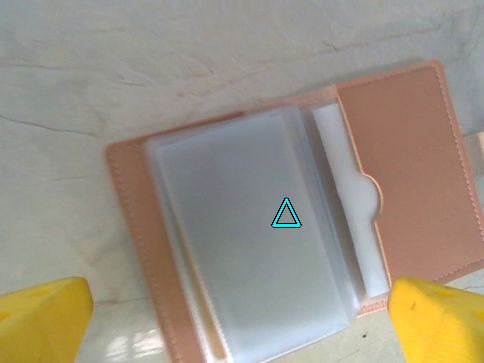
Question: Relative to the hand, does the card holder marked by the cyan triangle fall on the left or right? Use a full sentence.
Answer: The lateral correction needed for the card holder marked by the cyan triangle is to the right.

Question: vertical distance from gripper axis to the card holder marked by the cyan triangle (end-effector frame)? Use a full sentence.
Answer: To bring the jaws onto the card holder marked by the cyan triangle vertically in the wrist view, the gripper should travel 0.7 cm up.

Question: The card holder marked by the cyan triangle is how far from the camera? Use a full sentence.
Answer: The camera sees the card holder marked by the cyan triangle at a depth of 12.3 cm.

